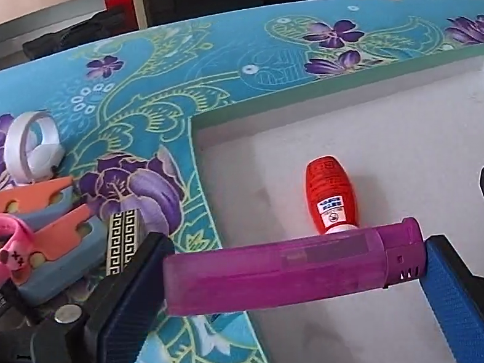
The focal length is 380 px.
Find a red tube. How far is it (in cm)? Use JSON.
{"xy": [331, 195], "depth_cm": 21.0}
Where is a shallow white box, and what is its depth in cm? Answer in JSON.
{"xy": [430, 142], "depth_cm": 27.1}
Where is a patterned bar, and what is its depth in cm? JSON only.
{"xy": [123, 237], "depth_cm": 20.1}
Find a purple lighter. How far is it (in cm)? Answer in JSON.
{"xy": [293, 271], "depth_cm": 10.3}
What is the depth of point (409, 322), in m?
0.169
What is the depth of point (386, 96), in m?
0.315
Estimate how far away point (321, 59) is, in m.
0.364
